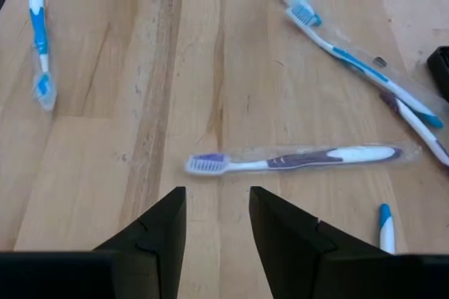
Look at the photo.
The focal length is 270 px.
In pixel coordinates where y counts downward from the top row, which of the handle at (353, 154) or the blue toothbrush at (45, 88) has the larger y value?
A. the blue toothbrush
B. the handle
B
Starting at the handle at (353, 154) and applying the offset to the blue toothbrush at (45, 88) twice, on which side of the blue toothbrush at (45, 88) do you land, left or right?
A. left
B. right
A
Suppose the handle at (353, 154) leans over sideways onto the blue toothbrush at (45, 88). Which side of the handle at (353, 154) should be propped, right or left, camera's view?
A. right
B. left
B
If a loop walks image rows from top to bottom, which of the handle at (353, 154) or the blue toothbrush at (45, 88) does it hit last?
A. the handle
B. the blue toothbrush
A
